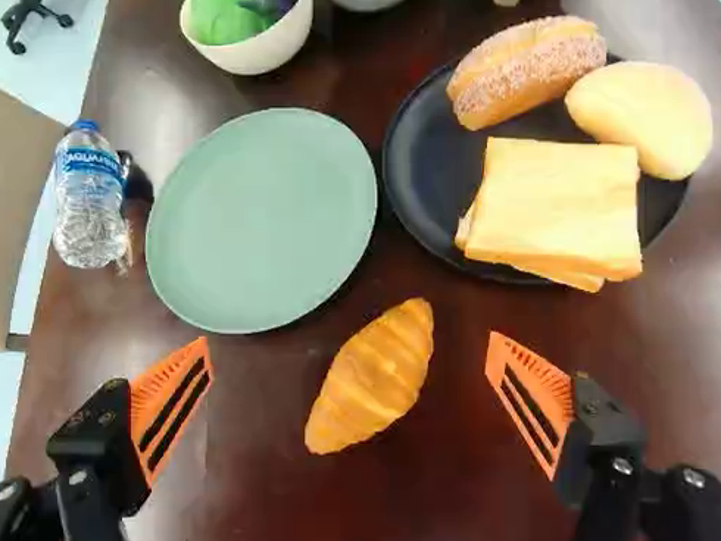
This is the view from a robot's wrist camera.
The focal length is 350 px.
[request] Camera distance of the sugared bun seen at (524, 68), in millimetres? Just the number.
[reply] 301
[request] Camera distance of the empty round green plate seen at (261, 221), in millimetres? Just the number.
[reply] 368
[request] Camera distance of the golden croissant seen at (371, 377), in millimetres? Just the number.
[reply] 253
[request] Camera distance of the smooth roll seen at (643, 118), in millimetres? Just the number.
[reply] 268
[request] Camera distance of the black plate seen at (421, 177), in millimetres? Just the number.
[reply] 341
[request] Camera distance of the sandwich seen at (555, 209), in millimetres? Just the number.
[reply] 263
